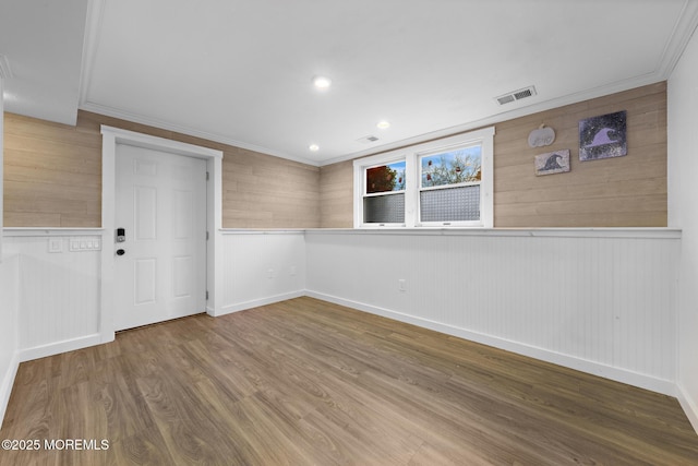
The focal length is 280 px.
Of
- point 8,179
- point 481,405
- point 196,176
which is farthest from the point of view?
point 196,176

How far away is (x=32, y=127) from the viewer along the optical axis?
256 centimetres

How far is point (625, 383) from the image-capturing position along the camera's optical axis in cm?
210

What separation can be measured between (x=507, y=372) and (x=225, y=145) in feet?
13.4

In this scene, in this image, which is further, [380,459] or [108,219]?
[108,219]

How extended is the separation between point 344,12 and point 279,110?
1509 mm

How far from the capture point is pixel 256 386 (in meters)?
2.07

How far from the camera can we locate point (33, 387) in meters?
2.04

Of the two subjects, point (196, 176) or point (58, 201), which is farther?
point (196, 176)

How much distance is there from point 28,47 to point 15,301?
6.47 feet

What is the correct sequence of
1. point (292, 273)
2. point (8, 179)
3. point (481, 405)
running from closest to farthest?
point (481, 405) < point (8, 179) < point (292, 273)

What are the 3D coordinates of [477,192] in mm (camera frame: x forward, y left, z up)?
(3428, -1554, 489)

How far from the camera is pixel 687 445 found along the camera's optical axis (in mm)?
1505

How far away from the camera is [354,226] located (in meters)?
4.62

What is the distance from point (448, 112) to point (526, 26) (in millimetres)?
1273

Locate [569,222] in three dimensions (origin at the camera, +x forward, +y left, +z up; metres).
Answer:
(2.69, -2.10, 0.10)

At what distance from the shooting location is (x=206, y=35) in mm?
1824

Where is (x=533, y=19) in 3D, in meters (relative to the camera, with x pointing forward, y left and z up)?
(1.69, -1.10, 1.28)

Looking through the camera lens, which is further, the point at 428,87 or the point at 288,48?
the point at 428,87

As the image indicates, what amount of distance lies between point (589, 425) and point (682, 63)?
8.12 feet

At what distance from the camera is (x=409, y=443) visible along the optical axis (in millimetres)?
1521

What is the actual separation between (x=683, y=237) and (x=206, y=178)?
4.68m

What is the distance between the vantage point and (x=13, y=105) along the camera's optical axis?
2316 mm
